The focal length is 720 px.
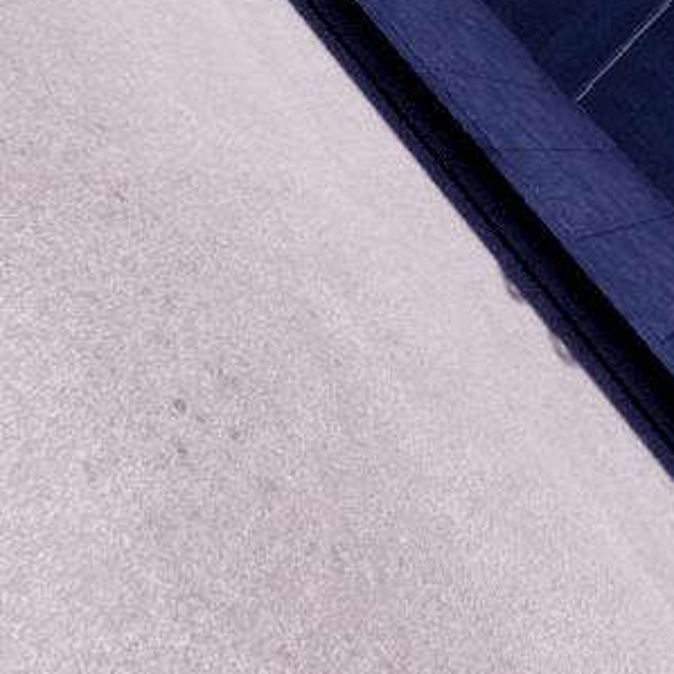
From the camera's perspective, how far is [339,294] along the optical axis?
4631mm

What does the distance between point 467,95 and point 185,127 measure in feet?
12.8

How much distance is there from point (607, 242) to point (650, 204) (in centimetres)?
248

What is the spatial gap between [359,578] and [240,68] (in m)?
3.94

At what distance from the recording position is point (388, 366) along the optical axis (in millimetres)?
4482

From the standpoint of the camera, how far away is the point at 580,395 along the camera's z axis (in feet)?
18.2

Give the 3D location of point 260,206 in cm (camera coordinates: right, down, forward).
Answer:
(-48, -87, 472)

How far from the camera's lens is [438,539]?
389cm

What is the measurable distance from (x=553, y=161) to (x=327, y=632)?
6.13m

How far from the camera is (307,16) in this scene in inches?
278

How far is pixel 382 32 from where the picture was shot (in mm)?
7221

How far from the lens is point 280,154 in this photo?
5221 millimetres

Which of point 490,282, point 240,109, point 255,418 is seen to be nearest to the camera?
point 255,418

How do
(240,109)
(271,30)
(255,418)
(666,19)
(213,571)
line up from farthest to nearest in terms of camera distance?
(666,19) > (271,30) > (240,109) > (255,418) > (213,571)

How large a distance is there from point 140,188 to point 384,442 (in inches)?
77.4

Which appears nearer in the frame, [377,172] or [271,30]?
[377,172]

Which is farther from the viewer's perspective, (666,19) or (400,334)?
(666,19)

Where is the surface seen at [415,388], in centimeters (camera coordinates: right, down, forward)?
(50, 29, 450)

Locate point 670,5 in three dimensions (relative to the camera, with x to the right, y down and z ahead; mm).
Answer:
(4749, -4702, 9085)

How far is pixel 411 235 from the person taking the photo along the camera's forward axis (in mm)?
5570

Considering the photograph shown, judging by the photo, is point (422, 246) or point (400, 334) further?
point (422, 246)

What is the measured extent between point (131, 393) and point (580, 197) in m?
5.80

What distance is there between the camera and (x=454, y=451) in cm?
435
